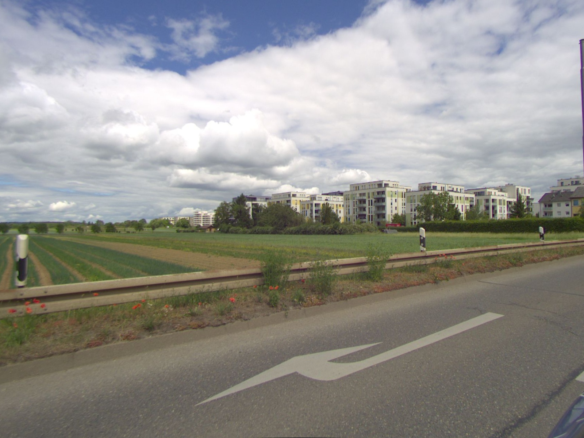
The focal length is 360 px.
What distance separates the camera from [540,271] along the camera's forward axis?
10.0 m

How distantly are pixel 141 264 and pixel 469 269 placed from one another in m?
22.1

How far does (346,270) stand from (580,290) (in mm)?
4857

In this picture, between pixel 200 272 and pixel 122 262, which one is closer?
pixel 200 272

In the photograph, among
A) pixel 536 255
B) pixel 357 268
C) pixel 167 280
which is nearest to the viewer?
pixel 357 268

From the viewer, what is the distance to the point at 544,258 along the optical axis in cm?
1171

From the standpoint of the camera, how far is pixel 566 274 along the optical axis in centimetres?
948

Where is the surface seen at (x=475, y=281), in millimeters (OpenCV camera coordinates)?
(4339, 1418, 8489)

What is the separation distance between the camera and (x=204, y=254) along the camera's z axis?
35.6m

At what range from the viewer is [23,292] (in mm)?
14097

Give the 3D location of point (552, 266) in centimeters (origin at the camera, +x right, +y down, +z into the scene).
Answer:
(807, 143, 1104)

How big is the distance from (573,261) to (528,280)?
580 cm

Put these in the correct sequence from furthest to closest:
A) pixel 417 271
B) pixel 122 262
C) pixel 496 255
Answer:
1. pixel 122 262
2. pixel 496 255
3. pixel 417 271

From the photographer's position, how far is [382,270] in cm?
774

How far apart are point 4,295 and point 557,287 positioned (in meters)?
19.5

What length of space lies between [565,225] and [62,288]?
82.6 metres

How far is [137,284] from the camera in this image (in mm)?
17947

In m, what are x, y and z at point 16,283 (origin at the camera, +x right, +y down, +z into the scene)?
(-12.79, 2.90, 17.17)

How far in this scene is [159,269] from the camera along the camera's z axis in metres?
22.1

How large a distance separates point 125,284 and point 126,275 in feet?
11.7

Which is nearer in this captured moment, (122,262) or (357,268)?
(357,268)

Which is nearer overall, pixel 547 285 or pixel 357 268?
pixel 357 268

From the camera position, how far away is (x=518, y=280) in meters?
8.53
